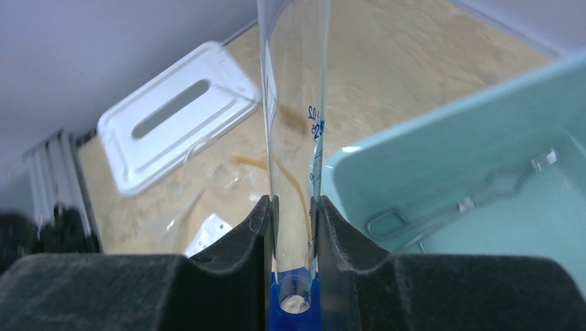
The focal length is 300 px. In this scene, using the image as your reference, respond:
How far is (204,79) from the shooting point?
554mm

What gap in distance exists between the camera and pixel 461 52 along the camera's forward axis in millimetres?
457

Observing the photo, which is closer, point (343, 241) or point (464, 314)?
point (464, 314)

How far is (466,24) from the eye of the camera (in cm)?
47.7

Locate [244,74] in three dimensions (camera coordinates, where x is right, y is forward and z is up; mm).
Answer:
(-97, 540, 173)

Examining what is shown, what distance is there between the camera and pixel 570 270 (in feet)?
1.015

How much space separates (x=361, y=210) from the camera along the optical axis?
35.7cm

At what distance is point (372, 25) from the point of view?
525 millimetres

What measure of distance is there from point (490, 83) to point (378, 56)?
172mm

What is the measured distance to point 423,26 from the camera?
497mm

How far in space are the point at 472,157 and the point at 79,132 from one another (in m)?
0.726

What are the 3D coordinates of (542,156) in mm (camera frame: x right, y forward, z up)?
(291, 354, 16)

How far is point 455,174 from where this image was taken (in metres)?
0.359

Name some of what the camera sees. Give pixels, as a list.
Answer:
- cylinder (294, 103)

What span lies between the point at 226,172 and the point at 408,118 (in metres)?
0.286

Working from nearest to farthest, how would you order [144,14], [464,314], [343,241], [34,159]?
[464,314], [343,241], [144,14], [34,159]

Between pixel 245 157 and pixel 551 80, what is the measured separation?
1.247 feet

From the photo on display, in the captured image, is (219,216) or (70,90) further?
(70,90)
